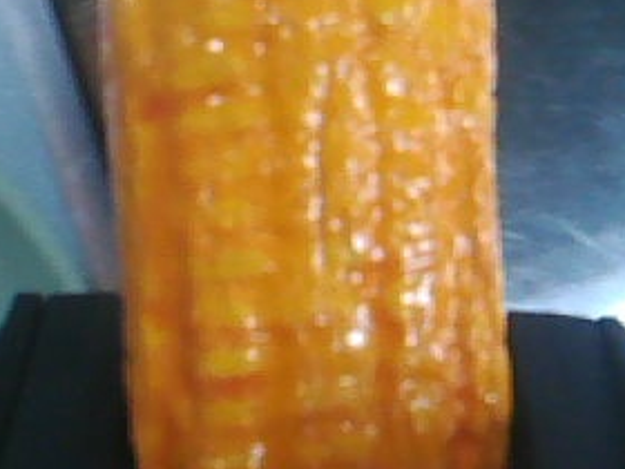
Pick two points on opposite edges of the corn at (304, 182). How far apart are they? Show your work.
True size ≈ 3.3 cm
Edges: (117, 191), (493, 174)
Size in the image = √((493 - 117)² + (191 - 174)²) = 376 px
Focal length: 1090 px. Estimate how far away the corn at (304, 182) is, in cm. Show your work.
Depth = focal length · true size / size in the image = 1090 · 3.3 / 376 = 9.6 cm
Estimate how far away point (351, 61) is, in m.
0.09
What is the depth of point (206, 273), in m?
0.09
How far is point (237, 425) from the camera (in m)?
0.09
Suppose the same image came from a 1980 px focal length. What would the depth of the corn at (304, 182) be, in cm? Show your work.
Depth = focal length · true size / size in the image = 1980 · 3.3 / 376 = 17.4 cm
